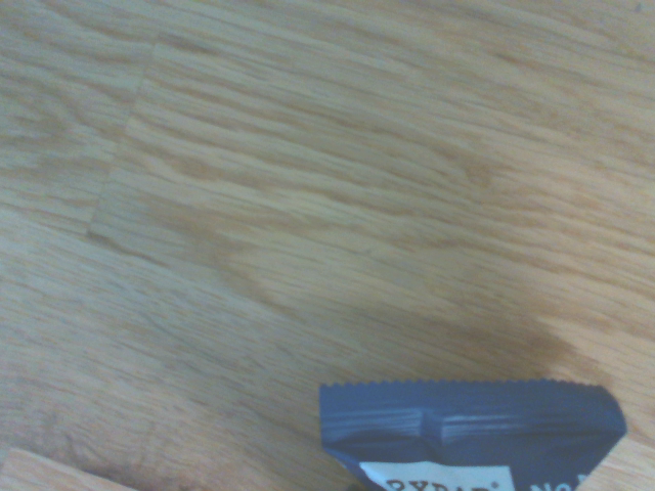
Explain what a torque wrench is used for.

A torque wrench is used to tighten a nut or bolt to a specific torque.

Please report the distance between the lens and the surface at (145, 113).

The camera is 14.1 cm from the surface at (145, 113).

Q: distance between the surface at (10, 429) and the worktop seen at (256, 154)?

It comes to 8.3 cm.

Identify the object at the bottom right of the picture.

It is a dark blue snack wrapper with a crimped, zigzag edge and a white label.

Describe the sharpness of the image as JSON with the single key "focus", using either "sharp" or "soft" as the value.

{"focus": "soft"}

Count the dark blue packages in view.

One package

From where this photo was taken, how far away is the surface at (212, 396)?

Roughly 14.2 cm.

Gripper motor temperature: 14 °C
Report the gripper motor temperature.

The gripper motor temperature is 14 °C.

